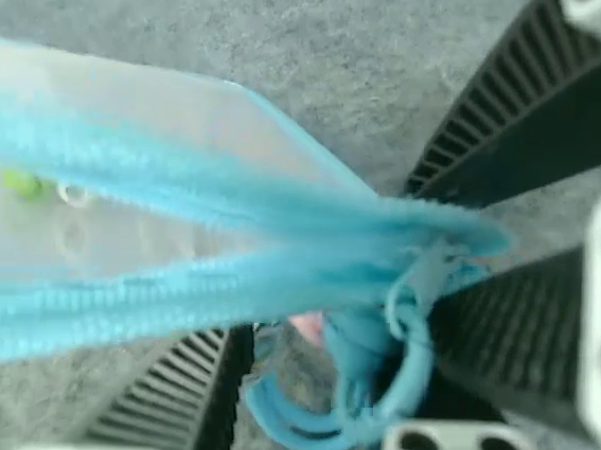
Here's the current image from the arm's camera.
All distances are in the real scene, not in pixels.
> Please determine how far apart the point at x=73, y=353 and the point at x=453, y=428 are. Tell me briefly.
Close to 17.0 centimetres.
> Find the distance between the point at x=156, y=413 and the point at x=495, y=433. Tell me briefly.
Roughly 5.5 centimetres in a straight line.
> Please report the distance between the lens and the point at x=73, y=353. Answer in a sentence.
The camera is 19.6 centimetres from the point at x=73, y=353.
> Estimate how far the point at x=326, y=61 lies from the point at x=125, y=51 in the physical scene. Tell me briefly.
About 12.7 centimetres.
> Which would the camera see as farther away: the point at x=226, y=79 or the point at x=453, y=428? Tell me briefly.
The point at x=226, y=79.
